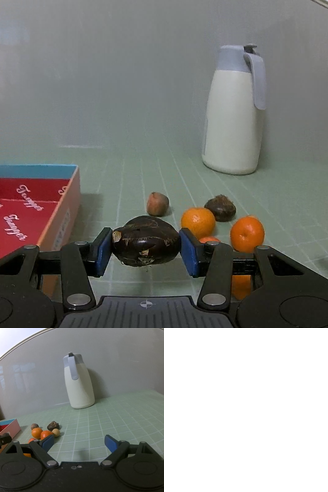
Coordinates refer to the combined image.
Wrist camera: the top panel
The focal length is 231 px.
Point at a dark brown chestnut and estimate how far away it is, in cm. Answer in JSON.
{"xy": [145, 243], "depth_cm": 12.5}
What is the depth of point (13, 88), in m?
0.497
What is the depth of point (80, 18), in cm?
44.5
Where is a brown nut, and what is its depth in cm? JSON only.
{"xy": [157, 203], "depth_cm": 28.9}
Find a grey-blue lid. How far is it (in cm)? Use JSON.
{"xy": [230, 59], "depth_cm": 38.3}
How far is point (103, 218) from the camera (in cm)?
29.1
